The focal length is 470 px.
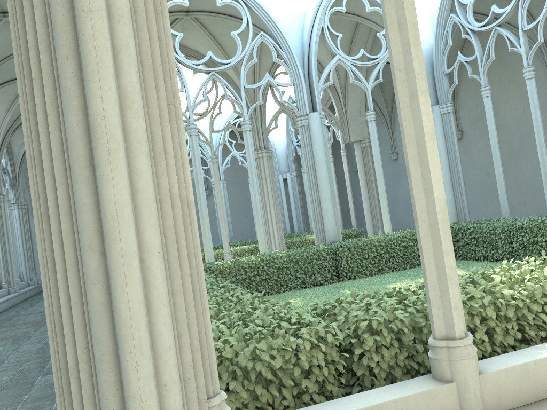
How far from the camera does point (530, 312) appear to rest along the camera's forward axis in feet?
10.6

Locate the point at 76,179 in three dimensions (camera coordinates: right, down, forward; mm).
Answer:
(-816, -105, 1964)

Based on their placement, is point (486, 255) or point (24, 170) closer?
point (486, 255)

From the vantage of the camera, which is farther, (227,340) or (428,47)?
(428,47)

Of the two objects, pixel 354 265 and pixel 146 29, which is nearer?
pixel 146 29

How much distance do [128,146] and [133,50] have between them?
435mm

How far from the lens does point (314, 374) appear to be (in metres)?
2.76

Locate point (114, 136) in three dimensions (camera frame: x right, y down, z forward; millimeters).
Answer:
(-646, -276, 1919)

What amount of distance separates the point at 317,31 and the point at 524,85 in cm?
779

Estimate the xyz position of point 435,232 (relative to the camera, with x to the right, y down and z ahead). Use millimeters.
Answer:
(887, 151, 2592)

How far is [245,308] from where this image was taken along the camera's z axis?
396cm

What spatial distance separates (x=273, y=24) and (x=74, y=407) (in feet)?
35.5

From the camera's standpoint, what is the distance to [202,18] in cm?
1371

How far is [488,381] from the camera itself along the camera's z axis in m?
2.59

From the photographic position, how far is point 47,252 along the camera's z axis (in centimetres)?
205

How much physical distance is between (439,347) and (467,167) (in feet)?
56.0

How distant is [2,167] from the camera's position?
19.6 metres

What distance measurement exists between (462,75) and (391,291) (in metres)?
16.4

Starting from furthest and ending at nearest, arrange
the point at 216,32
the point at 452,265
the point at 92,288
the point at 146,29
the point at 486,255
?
the point at 216,32 → the point at 486,255 → the point at 452,265 → the point at 146,29 → the point at 92,288

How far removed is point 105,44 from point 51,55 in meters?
0.29

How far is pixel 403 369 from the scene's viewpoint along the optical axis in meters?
2.96

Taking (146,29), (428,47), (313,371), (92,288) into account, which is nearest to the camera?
(92,288)

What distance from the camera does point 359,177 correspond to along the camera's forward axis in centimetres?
1710
